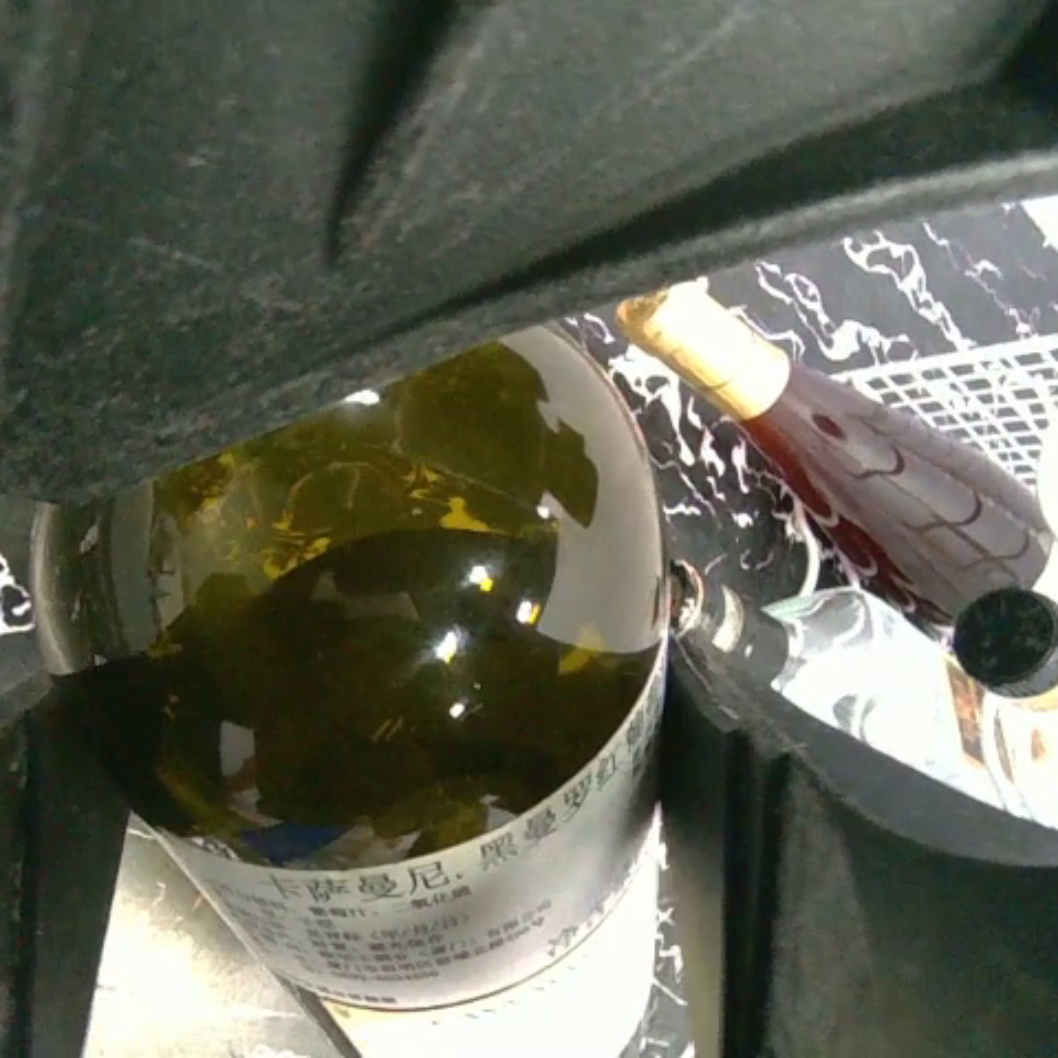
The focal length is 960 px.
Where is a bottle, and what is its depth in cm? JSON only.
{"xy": [355, 611], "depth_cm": 9.0}
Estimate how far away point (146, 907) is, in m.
0.253
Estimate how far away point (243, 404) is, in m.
0.068
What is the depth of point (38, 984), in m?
0.097
